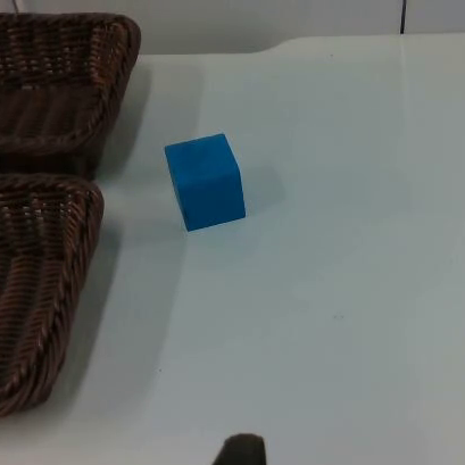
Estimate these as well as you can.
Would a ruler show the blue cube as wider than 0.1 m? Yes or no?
No.
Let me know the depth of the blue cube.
0.515 m.
